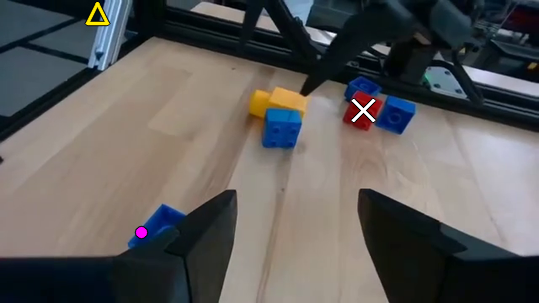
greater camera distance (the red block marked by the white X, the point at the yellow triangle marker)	the point at the yellow triangle marker
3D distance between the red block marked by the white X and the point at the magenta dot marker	0.241 m
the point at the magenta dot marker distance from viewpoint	0.160 m
